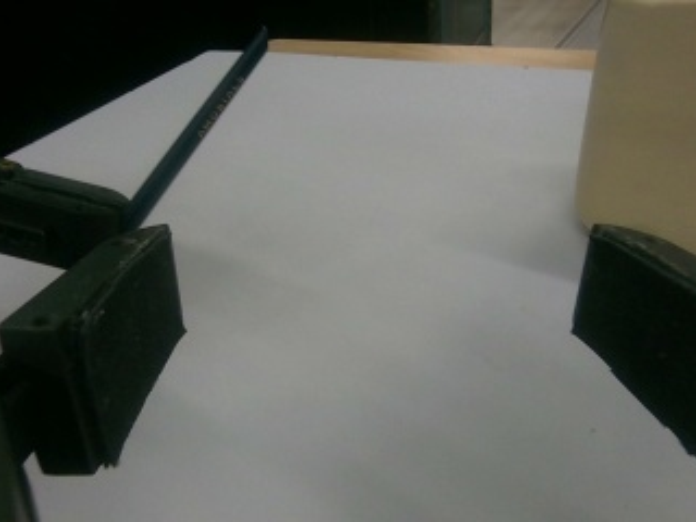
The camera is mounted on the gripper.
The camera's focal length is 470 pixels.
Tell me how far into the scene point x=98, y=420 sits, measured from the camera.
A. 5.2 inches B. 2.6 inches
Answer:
B
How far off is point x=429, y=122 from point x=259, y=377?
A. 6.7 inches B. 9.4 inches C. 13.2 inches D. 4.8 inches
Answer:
B
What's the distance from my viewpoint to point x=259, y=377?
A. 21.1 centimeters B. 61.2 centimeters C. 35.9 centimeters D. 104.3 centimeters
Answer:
A
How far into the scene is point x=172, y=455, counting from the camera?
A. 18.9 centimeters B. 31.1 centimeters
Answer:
A
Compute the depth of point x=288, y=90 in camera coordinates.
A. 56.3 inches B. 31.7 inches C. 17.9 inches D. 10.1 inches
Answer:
C
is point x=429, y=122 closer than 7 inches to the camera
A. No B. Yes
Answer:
A
